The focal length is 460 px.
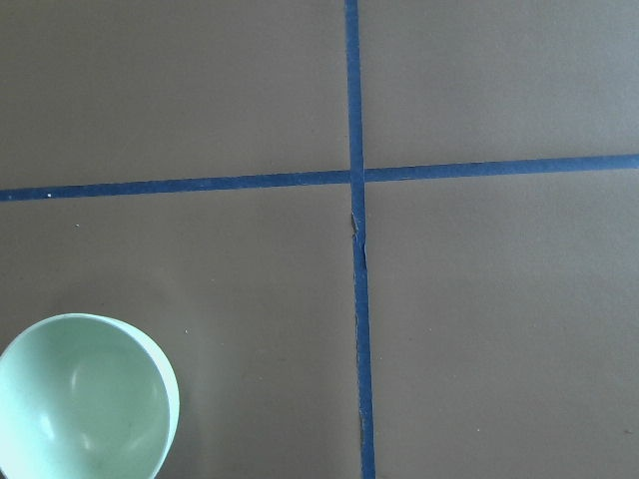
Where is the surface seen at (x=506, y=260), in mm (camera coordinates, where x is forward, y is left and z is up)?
(341, -138, -17)

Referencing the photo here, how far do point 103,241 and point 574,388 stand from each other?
0.378 metres

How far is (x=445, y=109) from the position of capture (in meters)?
0.348

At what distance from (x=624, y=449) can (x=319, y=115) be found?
333 millimetres

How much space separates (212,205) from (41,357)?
0.167 metres

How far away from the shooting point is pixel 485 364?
34.0 cm

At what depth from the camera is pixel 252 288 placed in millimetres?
360

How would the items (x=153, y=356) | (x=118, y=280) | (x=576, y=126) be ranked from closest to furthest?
1. (x=153, y=356)
2. (x=576, y=126)
3. (x=118, y=280)

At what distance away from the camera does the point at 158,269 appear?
0.368 m

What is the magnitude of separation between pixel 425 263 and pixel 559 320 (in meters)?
0.104

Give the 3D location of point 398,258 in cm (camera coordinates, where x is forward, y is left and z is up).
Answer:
(34.9, -6.0, -1.6)

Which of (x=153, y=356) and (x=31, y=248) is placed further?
(x=31, y=248)

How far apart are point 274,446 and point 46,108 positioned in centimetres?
33.1

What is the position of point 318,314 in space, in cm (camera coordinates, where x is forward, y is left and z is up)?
(35.4, 0.1, -5.9)

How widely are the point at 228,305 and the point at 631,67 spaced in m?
0.351

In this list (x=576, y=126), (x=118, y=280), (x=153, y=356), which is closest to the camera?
(x=153, y=356)

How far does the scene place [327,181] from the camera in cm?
35.6

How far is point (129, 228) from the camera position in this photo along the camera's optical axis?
1.218 ft

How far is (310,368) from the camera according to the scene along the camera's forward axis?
1.159 ft

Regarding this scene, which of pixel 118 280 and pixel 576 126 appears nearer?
pixel 576 126

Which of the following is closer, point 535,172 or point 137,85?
point 535,172

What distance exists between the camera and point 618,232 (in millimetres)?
334

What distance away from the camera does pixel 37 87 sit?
15.07 inches
